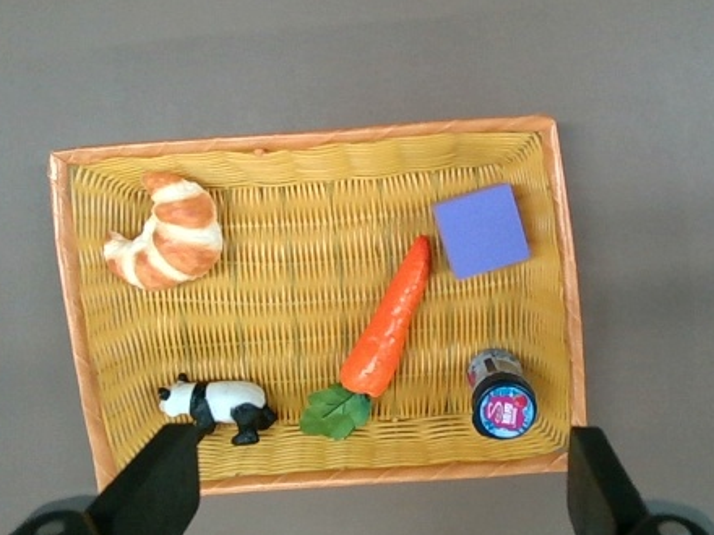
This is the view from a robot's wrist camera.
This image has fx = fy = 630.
approach-axis distance from fingertips to the tray at (73,302) - 32.5 centimetres.
lateral correction for the tray at (73,302) - Left.
